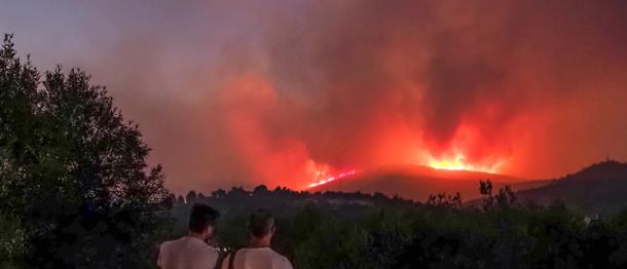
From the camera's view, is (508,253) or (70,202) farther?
(508,253)

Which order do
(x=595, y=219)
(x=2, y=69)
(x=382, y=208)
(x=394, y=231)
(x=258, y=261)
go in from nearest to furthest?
(x=258, y=261)
(x=2, y=69)
(x=394, y=231)
(x=382, y=208)
(x=595, y=219)

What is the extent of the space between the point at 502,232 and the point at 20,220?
133 feet

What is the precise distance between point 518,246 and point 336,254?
1547 centimetres

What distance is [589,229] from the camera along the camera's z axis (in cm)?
6550

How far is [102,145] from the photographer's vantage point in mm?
27173

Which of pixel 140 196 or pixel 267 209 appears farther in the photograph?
pixel 140 196

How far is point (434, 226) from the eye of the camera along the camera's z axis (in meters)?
47.9

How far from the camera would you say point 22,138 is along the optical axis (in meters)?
22.8

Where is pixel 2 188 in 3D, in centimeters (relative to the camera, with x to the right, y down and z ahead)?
(-791, 137, 2074)

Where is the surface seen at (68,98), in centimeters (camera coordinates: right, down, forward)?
(-774, -115, 2579)

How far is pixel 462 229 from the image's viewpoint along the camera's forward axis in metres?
47.9

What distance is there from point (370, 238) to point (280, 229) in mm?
22431

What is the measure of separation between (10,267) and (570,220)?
60.4 meters

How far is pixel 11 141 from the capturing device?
70.9 ft

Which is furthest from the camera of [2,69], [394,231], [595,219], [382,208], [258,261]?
[595,219]

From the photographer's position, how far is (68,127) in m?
24.7

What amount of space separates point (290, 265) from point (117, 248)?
1908 cm

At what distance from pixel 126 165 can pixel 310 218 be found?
45.7m

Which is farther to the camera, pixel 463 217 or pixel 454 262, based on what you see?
pixel 463 217

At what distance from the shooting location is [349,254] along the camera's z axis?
43168 millimetres

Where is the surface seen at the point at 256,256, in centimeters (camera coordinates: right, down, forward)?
(-59, 126, 850)

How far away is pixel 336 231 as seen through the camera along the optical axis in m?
48.6
